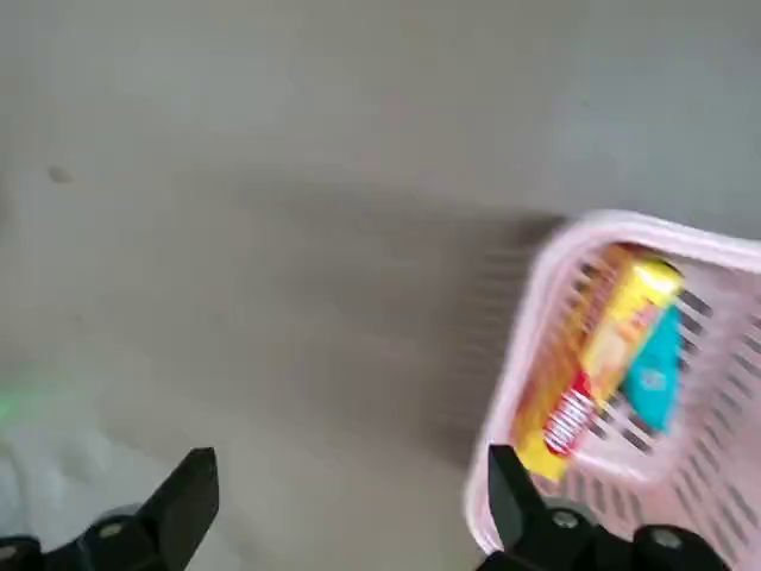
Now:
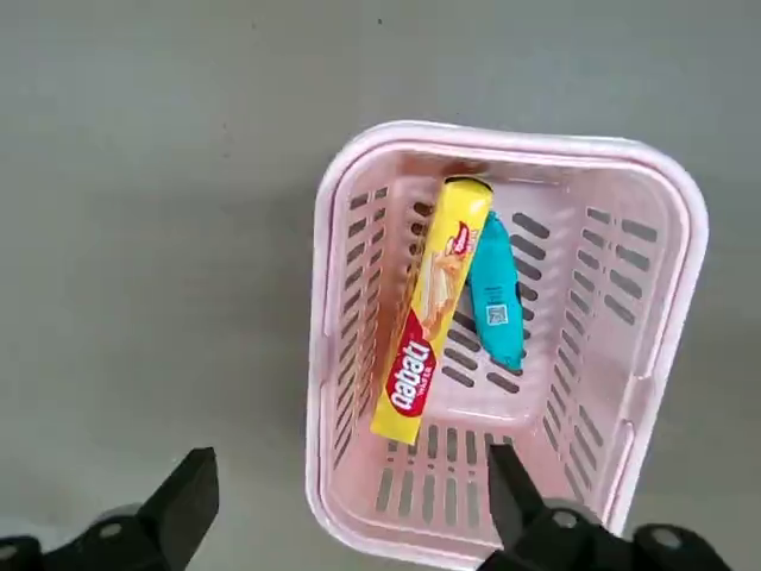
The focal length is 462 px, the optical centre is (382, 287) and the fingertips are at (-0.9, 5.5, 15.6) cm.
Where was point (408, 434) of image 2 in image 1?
[551, 472]
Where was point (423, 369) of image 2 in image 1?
[581, 417]
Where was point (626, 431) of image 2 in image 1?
out of view
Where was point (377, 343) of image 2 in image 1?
[537, 384]
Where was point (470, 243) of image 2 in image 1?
[652, 318]
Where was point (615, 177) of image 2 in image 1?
out of view
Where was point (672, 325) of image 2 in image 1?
out of view
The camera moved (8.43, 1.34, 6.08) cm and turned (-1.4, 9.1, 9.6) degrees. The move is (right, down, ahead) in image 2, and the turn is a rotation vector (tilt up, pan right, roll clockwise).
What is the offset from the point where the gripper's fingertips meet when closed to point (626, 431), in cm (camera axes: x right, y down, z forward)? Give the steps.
Match in image 1: out of view, so can't triangulate
Depth ≈ 26.5 cm
Right of the camera = (x − centre x) × depth / focal length = (626 − 382) × 26.5 / 462 = 14.0 cm
Down from the camera = (y − centre y) × depth / focal length = (431 − 287) × 26.5 / 462 = 8.3 cm
From the fingertips = (right, down, depth) − fingertips = (14.0, 8.3, 26.5) − (-0.9, 5.5, 15.6) = (14.9, 2.8, 10.9) cm
Would the fingertips close on that exact spot? no
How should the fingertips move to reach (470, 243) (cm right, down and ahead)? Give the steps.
Match in image 1: (652, 318)
Lens distortion: small
With the camera's turn undone = (652, 318) rotated by (1.4, -9.1, -9.6) degrees = (562, 269)
Parallax in x = 562 − 470 = 92 px
Pixels from centre = 562 − 382 = 180 px
Depth = (focal length × move right − pixels from centre × move ahead) / parallax = (462 × 8.43 − 180 × 6.08) / 92 = (3894.66 − 1094.4) / 92 = 2800.26 / 92 = 30.4 cm
Right of the camera = (x − centre x) × depth / focal length = (470 − 382) × 30.4 / 462 = 5.8 cm
Down from the camera = (y − centre y) × depth / focal length = (243 − 287) × 30.4 / 462 = -2.9 cm
From the fingertips = (right, down, depth) − fingertips = (5.8, -2.9, 30.4) − (-0.9, 5.5, 15.6) = (6.7, -8.4, 14.8) cm
Would the fingertips close on that exact spot? no
